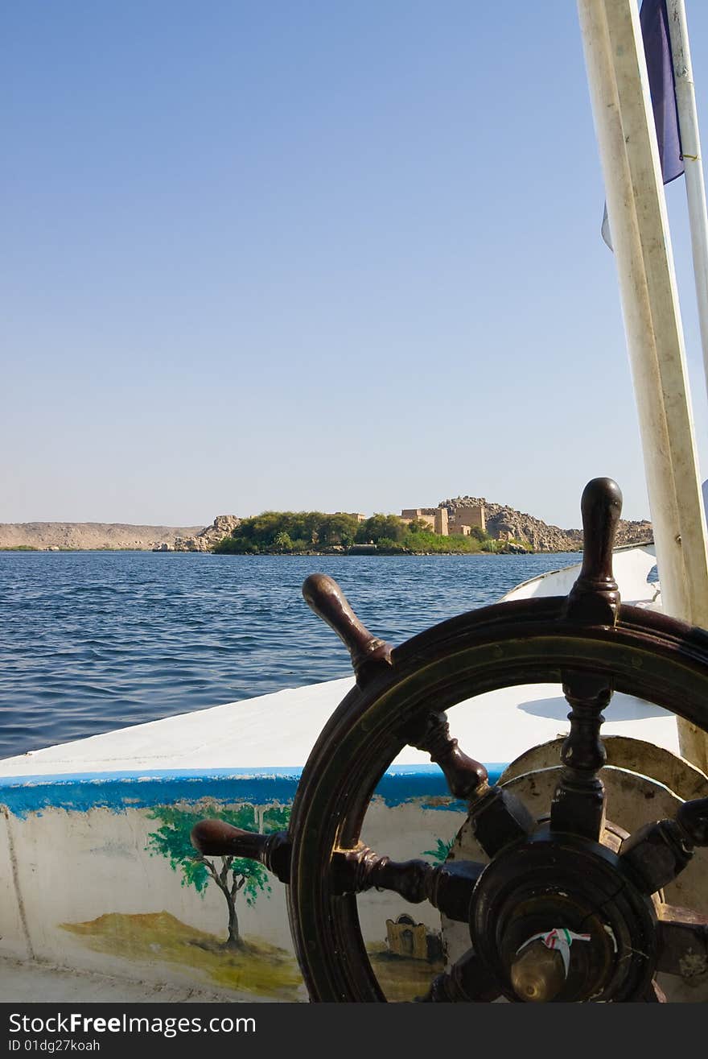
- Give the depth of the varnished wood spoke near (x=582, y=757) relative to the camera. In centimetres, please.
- approximately 114.6 centimeters
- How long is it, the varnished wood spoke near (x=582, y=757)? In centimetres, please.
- approximately 14.3 centimeters
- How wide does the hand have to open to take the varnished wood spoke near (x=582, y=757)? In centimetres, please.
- approximately 3.9 centimeters
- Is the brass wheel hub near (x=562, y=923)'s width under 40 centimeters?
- yes
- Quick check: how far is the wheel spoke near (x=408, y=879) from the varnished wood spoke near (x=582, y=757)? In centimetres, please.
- approximately 20.5 centimeters
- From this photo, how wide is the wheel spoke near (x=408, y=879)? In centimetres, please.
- approximately 3.7 centimeters
